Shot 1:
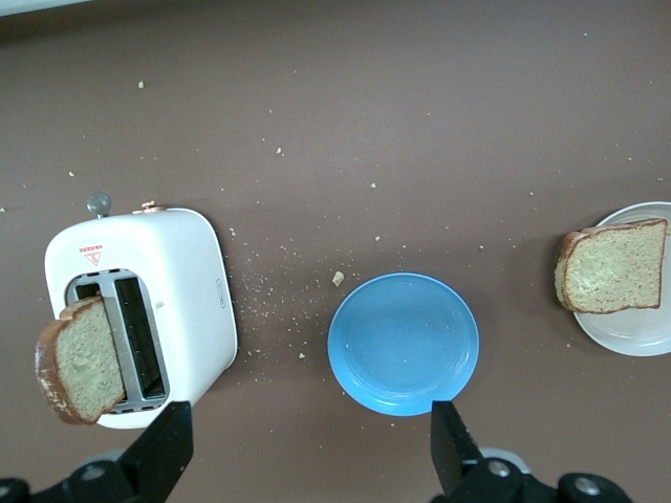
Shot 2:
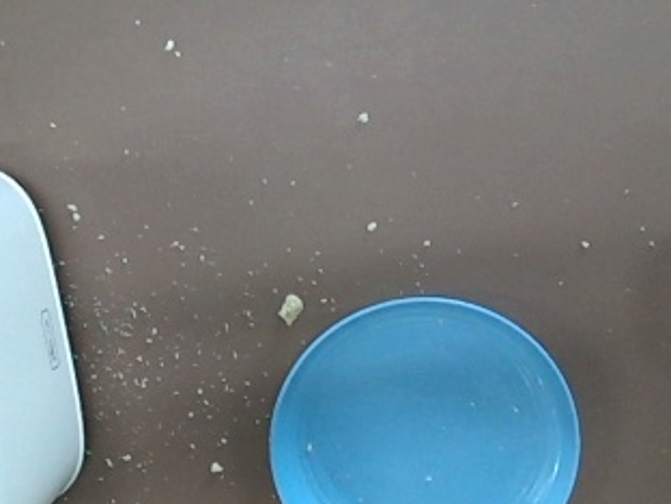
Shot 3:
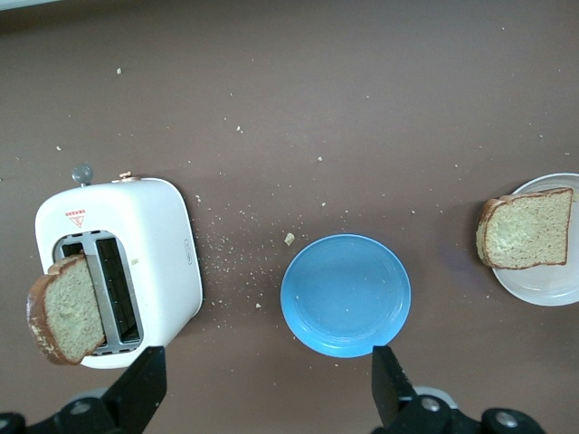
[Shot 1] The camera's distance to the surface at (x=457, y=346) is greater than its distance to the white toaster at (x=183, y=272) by 116 mm.
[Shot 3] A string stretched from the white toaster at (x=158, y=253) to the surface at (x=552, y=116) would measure 575 mm.
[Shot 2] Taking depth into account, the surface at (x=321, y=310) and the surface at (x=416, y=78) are 160 mm apart.
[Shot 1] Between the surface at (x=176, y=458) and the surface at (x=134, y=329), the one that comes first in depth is the surface at (x=176, y=458).
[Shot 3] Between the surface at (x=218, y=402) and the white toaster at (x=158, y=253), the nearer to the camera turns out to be the white toaster at (x=158, y=253).
